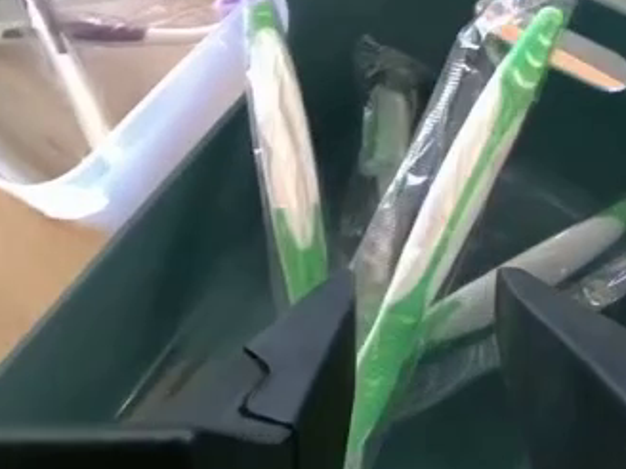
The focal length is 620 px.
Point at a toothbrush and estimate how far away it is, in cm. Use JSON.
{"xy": [464, 182], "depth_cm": 14.5}
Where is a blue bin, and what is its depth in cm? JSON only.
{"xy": [166, 302], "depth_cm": 18.7}
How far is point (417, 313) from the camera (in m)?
0.144
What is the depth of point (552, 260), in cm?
16.7
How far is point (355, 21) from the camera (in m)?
0.190
